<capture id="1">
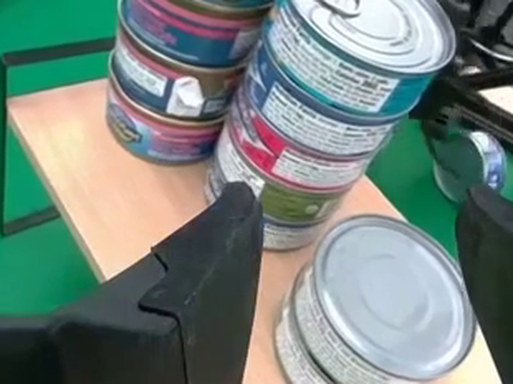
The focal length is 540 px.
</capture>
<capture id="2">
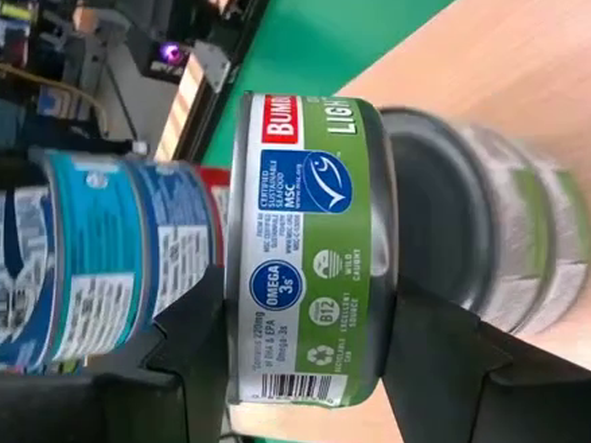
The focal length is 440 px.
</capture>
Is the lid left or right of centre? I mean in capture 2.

right

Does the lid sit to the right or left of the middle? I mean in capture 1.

right

